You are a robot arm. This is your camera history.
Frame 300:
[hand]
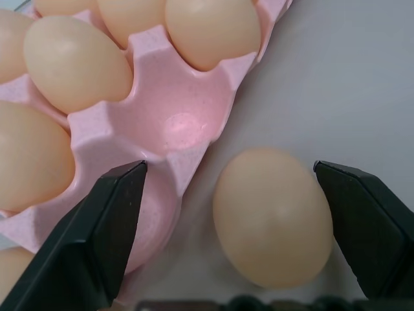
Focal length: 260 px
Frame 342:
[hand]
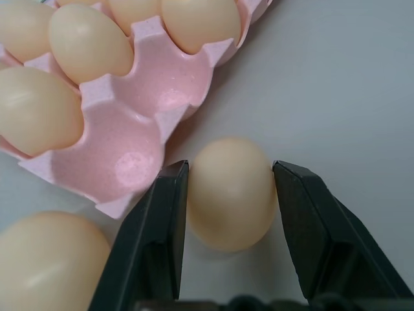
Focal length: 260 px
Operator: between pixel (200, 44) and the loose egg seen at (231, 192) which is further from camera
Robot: Pixel (200, 44)
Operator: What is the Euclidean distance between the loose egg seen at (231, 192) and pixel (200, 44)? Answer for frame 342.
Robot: 8.6 centimeters
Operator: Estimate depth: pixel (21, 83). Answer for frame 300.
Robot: 11.0 centimeters
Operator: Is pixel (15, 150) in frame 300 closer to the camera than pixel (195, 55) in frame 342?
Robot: Yes
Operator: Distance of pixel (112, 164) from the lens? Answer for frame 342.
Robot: 13.0 centimeters
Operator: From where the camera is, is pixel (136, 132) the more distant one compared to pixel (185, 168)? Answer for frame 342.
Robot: Yes
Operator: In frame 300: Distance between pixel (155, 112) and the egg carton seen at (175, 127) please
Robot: 1.2 centimeters
